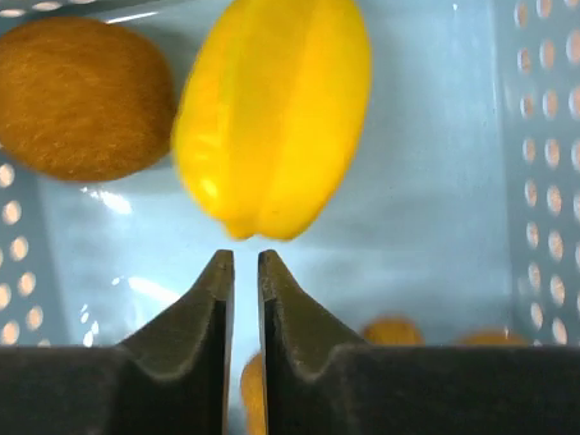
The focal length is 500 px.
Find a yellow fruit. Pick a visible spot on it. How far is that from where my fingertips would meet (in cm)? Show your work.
Where the fingertips would meet: at (246, 261), depth ≈ 15.0 cm
Yellow fruit: at (271, 117), depth ≈ 15.2 cm
Forward = object depth − fingertip depth = 15.2 − 15.0 = 0.2 cm
Right of the fingertips ≈ 0.8 cm
Down from the fingertips ≈ -4.3 cm
Total distance = √(forward² + right² + down²) = √(0.2² + 0.8² + (-4.3)²) = 4.4 cm
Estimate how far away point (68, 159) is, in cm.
16.9
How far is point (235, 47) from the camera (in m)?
0.15
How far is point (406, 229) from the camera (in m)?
0.20
